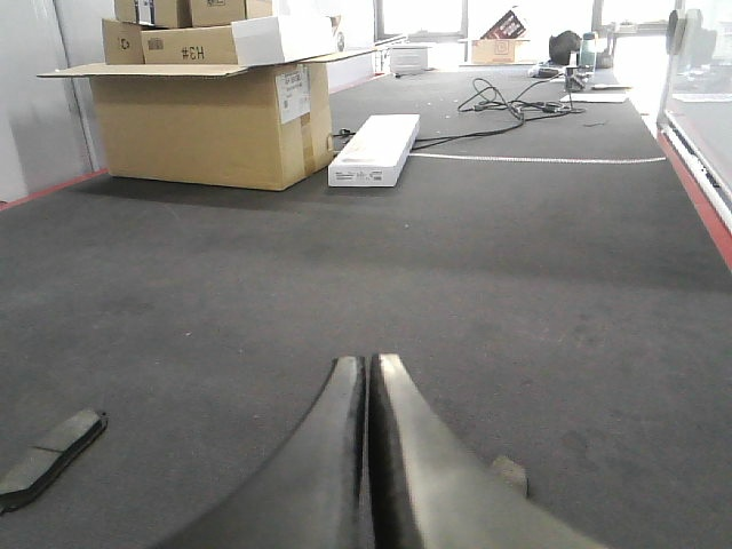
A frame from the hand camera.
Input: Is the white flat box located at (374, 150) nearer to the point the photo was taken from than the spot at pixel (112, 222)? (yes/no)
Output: No.
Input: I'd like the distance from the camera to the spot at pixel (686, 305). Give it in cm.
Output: The spot at pixel (686, 305) sits about 65.6cm away.
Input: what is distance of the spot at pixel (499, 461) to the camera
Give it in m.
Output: 0.428m, roughly.
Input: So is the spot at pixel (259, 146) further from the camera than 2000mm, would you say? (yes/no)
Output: No.
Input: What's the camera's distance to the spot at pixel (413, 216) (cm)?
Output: 98.2cm.
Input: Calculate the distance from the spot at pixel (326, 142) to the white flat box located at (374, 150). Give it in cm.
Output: It's about 13.1cm.
